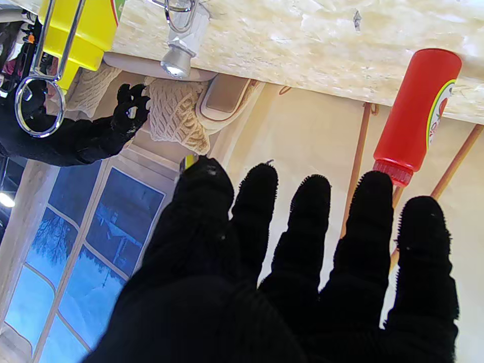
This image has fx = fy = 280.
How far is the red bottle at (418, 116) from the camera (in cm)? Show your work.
Physical size ≈ 4.6 cm
Edge pixels: (392, 107), (438, 124)
Size in pixels = sqrt((438 - 392)^2 + (124 - 107)^2) = 49 px
Distance from the camera = focal length * physical size / size in pixels = 280 * 4.6 / 49 = 26.3 cm
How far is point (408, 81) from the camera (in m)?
0.279
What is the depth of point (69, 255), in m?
0.703
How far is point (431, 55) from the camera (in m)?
0.262
